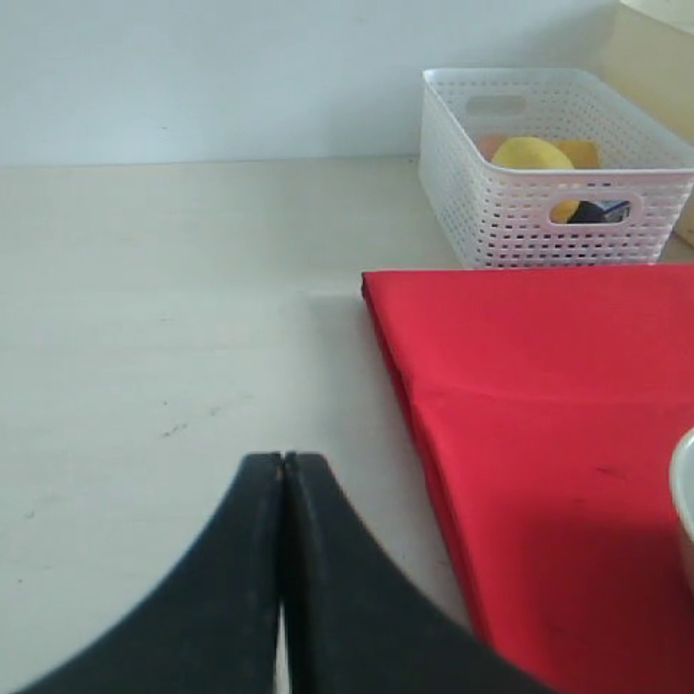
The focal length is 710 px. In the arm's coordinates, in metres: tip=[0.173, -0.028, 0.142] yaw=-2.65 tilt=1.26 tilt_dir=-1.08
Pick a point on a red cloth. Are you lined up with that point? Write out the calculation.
Red cloth: pixel (553, 386)
Going straight down, the gripper lands: below the image
Gap right in the image ≈ 0.148 m
Gap up in the image ≈ 0.210 m
Image right, in the arm's axes = (cos(yaw), sin(yaw)) = (cos(-2.65), sin(-2.65)) = (-0.882, -0.472)
Image up, in the arm's axes = (-sin(yaw), cos(yaw)) = (0.472, -0.882)
Move = gap right * image right + gap up * image up = 0.148 * (-0.882, -0.472) + 0.210 * (0.472, -0.882) = (-0.031, -0.255) m
Target = tip + move = (0.173, -0.028) + (-0.031, -0.255) = (0.142, -0.283) m
Distance to move = sqrt((-0.031)^2 + (-0.255)^2) = 0.257 m
Lined up (within 0.02 m)? 0.257 >= 0.02, so no
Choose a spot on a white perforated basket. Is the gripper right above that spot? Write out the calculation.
White perforated basket: pixel (492, 208)
Going straight down, the gripper lands: below the image
Gap right in the image ≈ 0.135 m
Gap up in the image ≈ 0.335 m
Image right, in the arm's axes = (cos(yaw), sin(yaw)) = (cos(-2.65), sin(-2.65)) = (-0.882, -0.472)
Image up, in the arm's axes = (-sin(yaw), cos(yaw)) = (0.472, -0.882)
Move = gap right * image right + gap up * image up = 0.135 * (-0.882, -0.472) + 0.335 * (0.472, -0.882) = (0.039, -0.359) m
Target = tip + move = (0.173, -0.028) + (0.039, -0.359) = (0.212, -0.387) m
Distance to move = sqrt(0.039^2 + (-0.359)^2) = 0.361 m
Lined up (within 0.02 m)? 0.361 >= 0.02, so no
